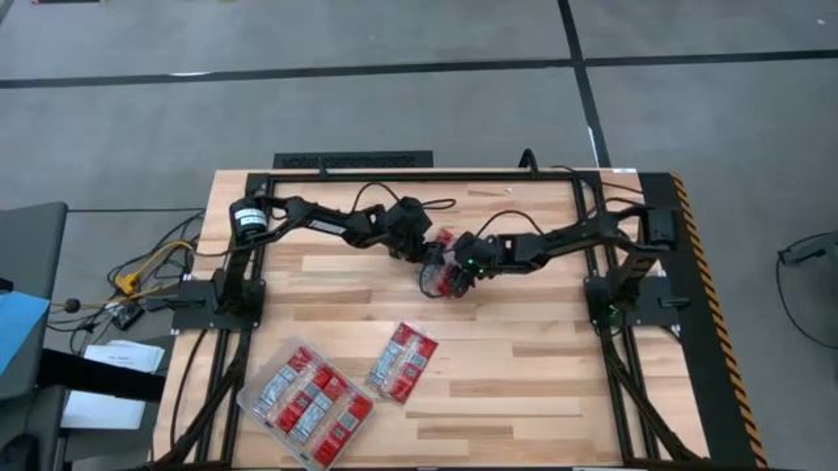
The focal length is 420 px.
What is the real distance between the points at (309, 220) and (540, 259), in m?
0.45
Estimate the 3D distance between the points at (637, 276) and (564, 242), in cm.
19.7
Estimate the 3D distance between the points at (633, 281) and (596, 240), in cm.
21.8
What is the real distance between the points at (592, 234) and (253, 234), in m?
0.58
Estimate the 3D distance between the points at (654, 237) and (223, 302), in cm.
85.1
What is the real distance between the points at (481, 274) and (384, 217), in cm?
25.5
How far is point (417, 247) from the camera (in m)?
1.00
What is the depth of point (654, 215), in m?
0.69
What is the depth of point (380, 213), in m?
0.93
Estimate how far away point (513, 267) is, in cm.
83.8
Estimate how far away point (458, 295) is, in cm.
95.5
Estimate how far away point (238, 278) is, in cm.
86.9
